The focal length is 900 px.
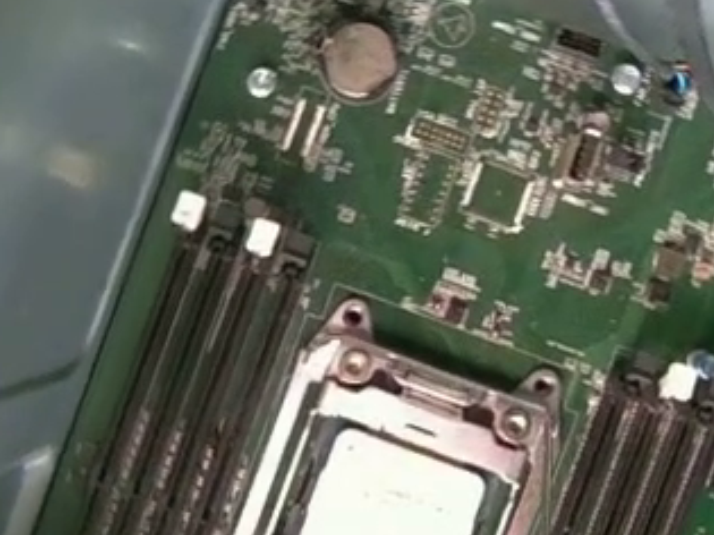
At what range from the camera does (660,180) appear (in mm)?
248

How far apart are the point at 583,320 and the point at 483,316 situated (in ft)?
0.090

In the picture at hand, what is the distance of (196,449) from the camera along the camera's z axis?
0.245 metres

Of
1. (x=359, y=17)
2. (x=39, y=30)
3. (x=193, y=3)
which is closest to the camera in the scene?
(x=39, y=30)

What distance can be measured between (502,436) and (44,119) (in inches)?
5.66

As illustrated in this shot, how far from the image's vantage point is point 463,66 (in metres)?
0.249

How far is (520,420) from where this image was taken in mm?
243

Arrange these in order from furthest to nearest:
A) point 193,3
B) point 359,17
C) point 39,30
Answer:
point 359,17 → point 193,3 → point 39,30

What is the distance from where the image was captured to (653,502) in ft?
0.796

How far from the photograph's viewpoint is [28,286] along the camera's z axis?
18.7 cm

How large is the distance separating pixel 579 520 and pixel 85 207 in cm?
15.2

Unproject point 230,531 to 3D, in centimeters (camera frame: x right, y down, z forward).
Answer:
(-3.5, 7.3, 25.0)

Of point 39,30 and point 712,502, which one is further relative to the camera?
point 712,502

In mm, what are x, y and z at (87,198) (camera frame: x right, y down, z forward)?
(-61, -16, 205)

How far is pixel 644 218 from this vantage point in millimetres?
248

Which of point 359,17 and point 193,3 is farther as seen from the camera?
point 359,17

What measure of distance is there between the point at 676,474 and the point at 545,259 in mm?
68

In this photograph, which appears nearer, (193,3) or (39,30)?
(39,30)

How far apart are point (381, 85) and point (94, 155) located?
3.26 inches

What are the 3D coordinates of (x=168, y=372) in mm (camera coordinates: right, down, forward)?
(-52, 29, 247)

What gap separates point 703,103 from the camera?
24.8cm

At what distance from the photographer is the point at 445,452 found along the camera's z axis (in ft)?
0.796

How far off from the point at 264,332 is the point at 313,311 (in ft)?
0.049
